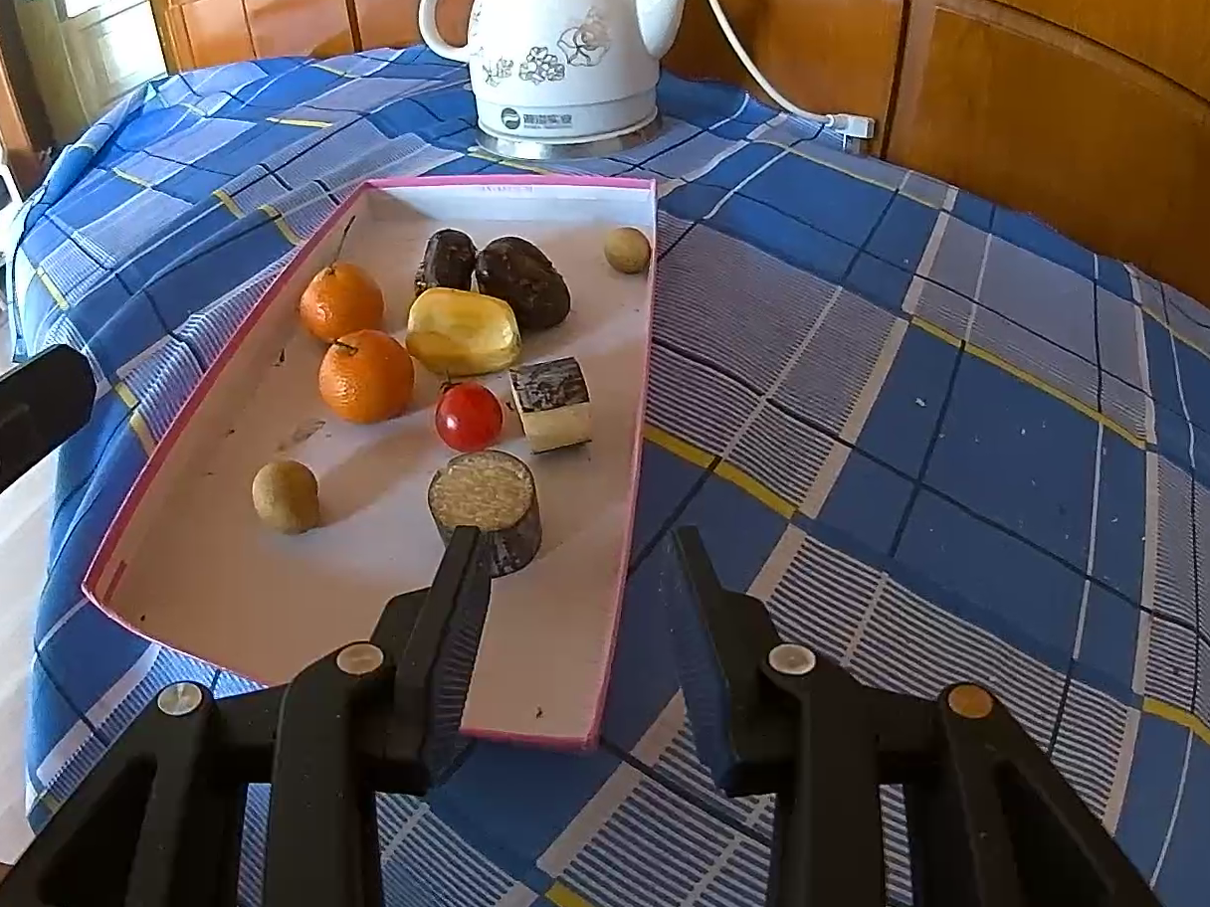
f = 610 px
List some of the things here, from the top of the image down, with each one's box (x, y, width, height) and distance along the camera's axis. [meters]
kettle base: [477, 111, 185, 50], 0.439 m
white tray: [84, 175, 573, 573], 0.201 m
small brown round fruit: [603, 227, 49, 47], 0.313 m
dark brown fruit: [415, 229, 62, 66], 0.272 m
dark brown fruit: [476, 237, 94, 95], 0.270 m
orange fruit: [299, 262, 85, 79], 0.271 m
yellow fruit: [406, 287, 114, 89], 0.253 m
orange fruit: [318, 329, 97, 95], 0.229 m
cut vegetable chunk: [510, 357, 81, 96], 0.216 m
red tomato: [434, 382, 70, 70], 0.226 m
cut vegetable chunk: [428, 451, 113, 125], 0.192 m
small brown round fruit: [252, 459, 69, 75], 0.199 m

